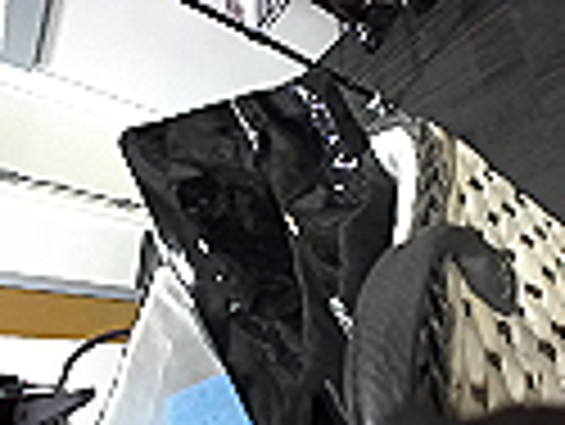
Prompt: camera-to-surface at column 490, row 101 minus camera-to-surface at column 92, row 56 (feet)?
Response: approximately -1.8 ft

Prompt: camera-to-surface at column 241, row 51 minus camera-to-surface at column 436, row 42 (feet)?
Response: approximately 1.3 ft

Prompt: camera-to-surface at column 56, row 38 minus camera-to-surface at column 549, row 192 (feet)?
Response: approximately 2.2 ft

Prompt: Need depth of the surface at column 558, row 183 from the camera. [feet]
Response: approximately 3.1 ft

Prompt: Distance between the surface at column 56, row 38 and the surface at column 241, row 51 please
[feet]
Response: approximately 2.5 ft

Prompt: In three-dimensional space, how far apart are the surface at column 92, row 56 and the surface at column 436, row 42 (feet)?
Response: approximately 4.6 ft

